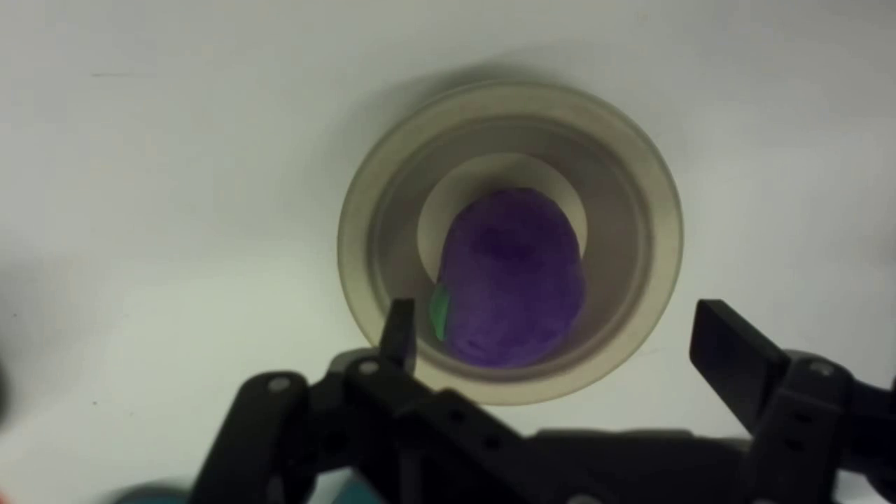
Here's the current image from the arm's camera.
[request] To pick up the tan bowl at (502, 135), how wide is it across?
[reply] around 16.0 centimeters
